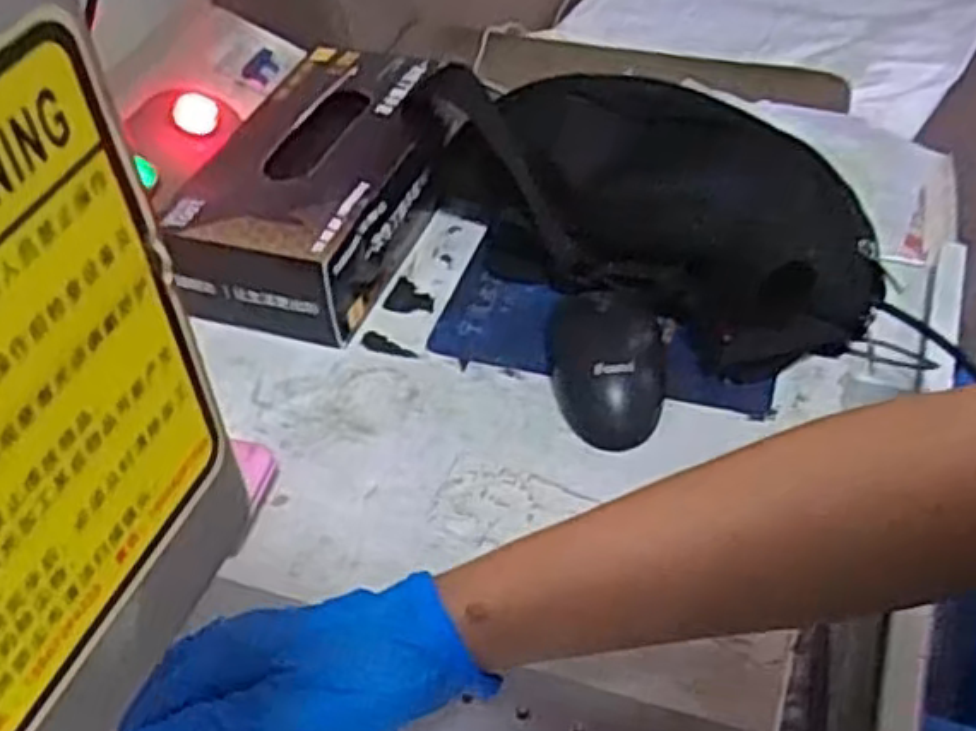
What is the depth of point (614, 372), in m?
0.56
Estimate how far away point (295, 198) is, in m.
0.64
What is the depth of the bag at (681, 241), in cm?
61.9
